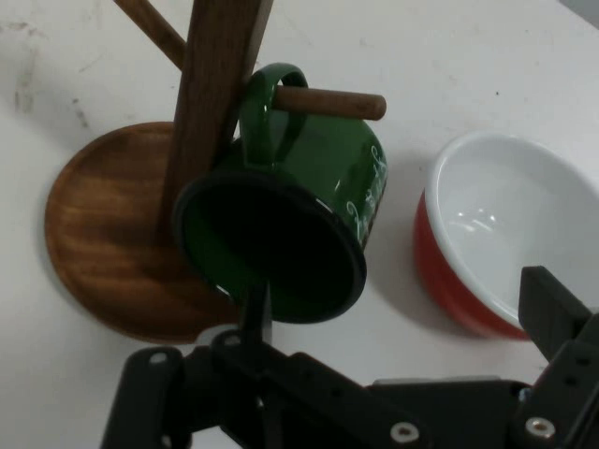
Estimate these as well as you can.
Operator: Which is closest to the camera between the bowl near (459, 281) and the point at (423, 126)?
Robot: the bowl near (459, 281)
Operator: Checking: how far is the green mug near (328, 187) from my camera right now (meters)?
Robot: 0.234 m
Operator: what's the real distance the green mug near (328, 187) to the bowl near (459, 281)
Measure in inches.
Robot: 5.1 in
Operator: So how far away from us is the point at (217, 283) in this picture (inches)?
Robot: 11.7 in
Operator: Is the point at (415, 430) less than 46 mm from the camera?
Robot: no
